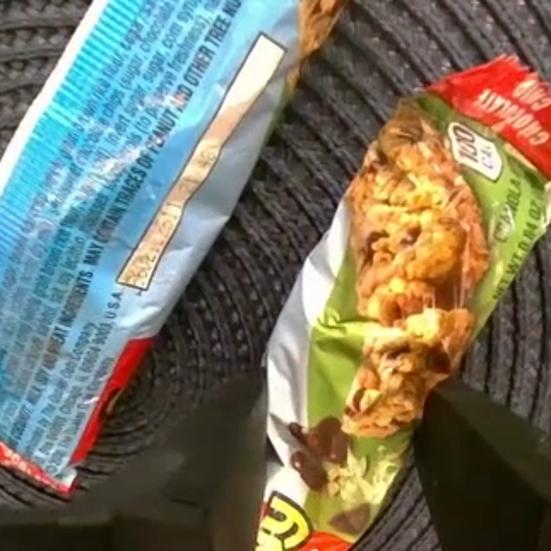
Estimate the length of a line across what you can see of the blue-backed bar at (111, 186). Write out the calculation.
True size: about 3.5 cm
Edge pixels: (17, 132), (213, 244)
Size in the image = sqrt((213 - 17)^2 + (244 - 132)^2) = 226 px
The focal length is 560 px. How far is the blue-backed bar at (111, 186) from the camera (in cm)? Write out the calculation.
Depth = focal length * true size / size in the image = 560 * 3.5 / 226 = 8.7 cm
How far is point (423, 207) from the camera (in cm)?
8.7
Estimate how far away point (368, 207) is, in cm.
9.0
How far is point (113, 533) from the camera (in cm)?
3.6
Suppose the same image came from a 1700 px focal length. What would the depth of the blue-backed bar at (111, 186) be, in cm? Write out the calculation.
Depth = focal length * true size / size in the image = 1700 * 3.5 / 226 = 26.3 cm
